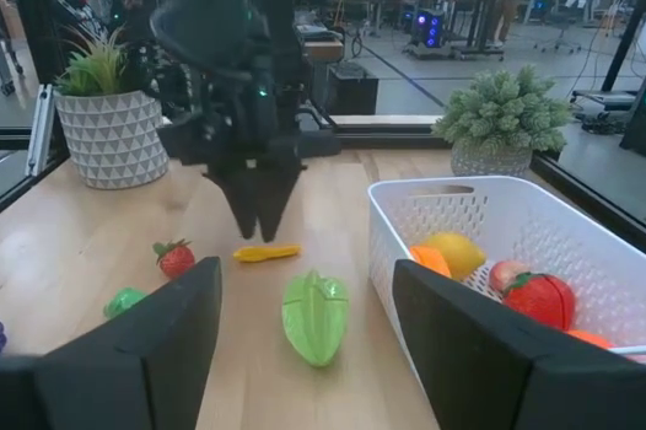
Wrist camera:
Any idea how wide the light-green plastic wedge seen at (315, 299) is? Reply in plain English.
4.7 centimetres wide.
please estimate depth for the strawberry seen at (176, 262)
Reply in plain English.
It's 36.2 centimetres away.
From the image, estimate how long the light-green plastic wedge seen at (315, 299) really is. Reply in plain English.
Roughly 6.6 centimetres.
